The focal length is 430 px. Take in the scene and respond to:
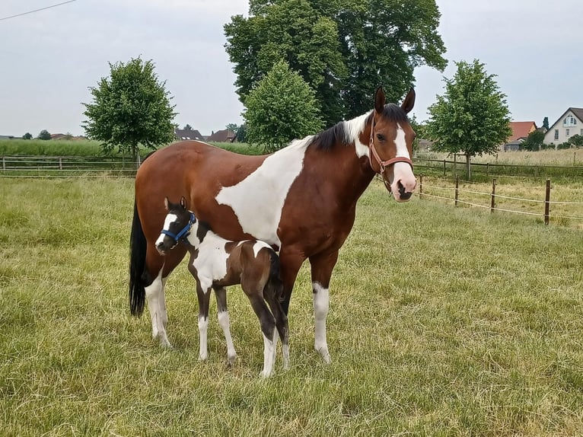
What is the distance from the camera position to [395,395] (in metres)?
2.77

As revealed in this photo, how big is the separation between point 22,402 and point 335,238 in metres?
2.24

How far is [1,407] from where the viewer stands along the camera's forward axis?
2.44 m

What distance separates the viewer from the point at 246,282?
3.06 metres

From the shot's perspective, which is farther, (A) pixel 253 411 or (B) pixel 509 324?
(B) pixel 509 324

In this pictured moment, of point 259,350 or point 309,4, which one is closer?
point 259,350

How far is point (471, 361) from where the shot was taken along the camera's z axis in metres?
3.34

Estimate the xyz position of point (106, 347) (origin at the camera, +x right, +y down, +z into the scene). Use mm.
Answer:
(-1435, 1003, 3334)

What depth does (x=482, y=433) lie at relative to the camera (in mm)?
2432

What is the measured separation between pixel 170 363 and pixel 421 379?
1.82 meters

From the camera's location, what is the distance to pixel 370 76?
28.8 meters

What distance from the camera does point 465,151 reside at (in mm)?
22094

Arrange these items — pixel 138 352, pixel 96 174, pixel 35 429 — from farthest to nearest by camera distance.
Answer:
pixel 96 174 > pixel 138 352 > pixel 35 429

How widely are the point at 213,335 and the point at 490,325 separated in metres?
2.62

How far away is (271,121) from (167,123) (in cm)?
509

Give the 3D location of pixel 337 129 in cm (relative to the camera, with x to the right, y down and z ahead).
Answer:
(35, -69, 329)

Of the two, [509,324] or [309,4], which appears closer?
[509,324]

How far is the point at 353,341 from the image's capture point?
382 centimetres

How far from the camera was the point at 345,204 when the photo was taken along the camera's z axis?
320 cm

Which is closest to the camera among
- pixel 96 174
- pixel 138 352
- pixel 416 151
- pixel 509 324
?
pixel 138 352

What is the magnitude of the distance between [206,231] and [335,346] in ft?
5.03

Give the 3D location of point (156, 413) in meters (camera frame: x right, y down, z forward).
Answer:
(-0.78, 1.13, 2.48)

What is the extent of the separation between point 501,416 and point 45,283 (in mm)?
4611
